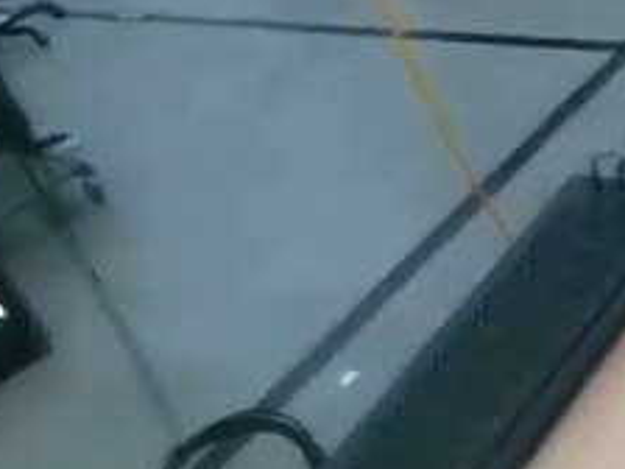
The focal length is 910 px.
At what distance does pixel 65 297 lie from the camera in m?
2.649

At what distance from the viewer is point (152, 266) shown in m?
2.617

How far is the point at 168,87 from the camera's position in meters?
3.669

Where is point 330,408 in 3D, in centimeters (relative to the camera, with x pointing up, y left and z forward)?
(-35.7, -3.8, 187.6)

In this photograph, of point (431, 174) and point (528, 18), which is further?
point (528, 18)

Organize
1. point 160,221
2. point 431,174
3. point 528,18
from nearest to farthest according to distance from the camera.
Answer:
1. point 431,174
2. point 160,221
3. point 528,18

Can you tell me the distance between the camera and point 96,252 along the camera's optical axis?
280.3cm

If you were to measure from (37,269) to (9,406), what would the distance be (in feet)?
1.988

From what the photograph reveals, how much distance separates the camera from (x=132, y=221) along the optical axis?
287.3 centimetres

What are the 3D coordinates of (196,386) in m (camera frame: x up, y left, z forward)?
(-0.341, 0.247, 2.107)

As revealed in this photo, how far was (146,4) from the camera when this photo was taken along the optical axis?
4.588 metres

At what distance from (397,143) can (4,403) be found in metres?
1.233

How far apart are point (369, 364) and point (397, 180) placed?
74.8cm

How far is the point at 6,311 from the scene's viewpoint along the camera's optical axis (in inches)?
96.76

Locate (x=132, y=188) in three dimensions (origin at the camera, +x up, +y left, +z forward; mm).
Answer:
(131, 531, 3074)

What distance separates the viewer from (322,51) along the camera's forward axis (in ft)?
11.476

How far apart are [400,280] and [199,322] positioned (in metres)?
0.508

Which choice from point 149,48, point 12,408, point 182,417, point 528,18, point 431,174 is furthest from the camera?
point 149,48

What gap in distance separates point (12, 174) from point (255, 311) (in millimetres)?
1120

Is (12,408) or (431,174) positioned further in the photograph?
(431,174)

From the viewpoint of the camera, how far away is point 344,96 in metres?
3.118

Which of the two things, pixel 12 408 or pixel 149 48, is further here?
pixel 149 48

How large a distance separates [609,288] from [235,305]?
184.3 centimetres
